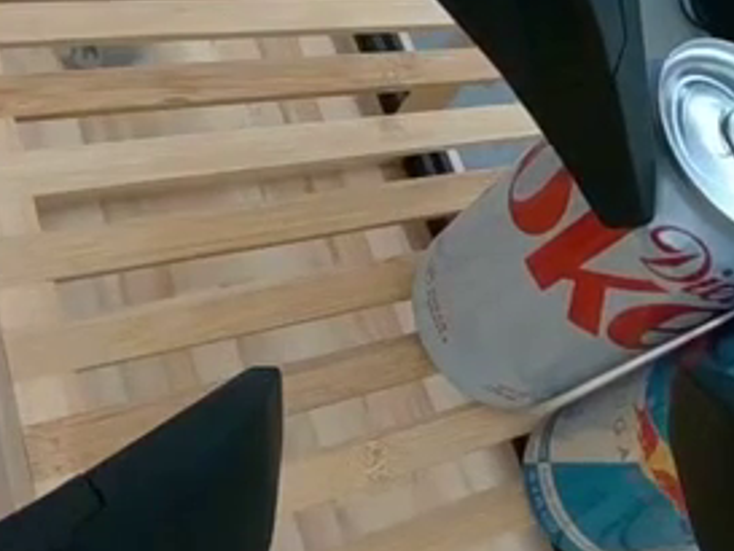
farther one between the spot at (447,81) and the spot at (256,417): the spot at (447,81)
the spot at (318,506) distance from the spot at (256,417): 174 mm
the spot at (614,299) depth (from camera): 206 mm
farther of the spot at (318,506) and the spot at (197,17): the spot at (197,17)
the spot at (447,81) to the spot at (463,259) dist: 111 mm
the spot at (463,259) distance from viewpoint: 249 mm
